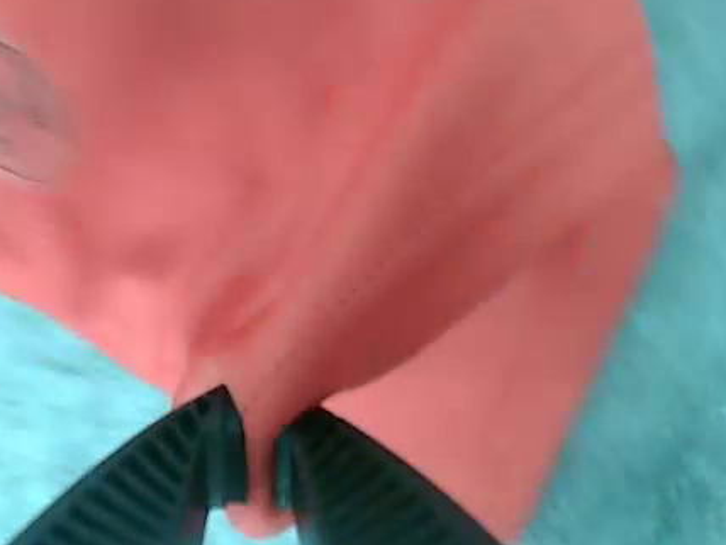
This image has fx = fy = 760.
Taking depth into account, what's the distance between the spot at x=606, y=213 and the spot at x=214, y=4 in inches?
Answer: 4.0
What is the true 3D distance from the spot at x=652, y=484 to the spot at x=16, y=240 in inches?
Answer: 7.1
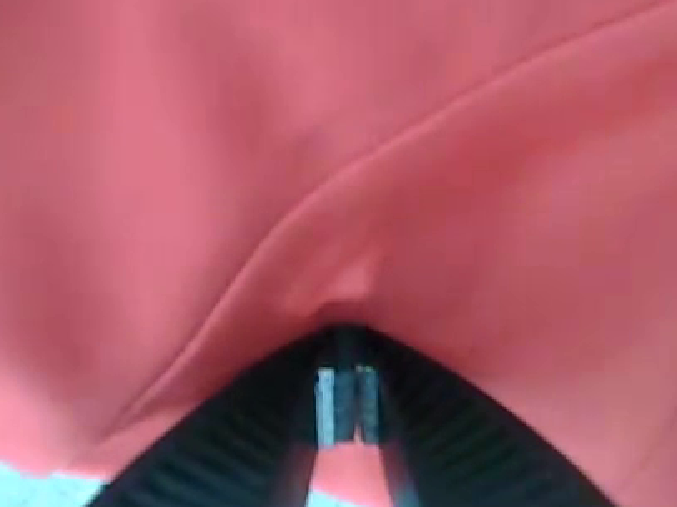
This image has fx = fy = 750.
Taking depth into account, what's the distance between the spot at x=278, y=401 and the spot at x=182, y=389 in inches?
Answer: 0.9
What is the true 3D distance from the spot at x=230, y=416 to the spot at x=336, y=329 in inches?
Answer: 1.0
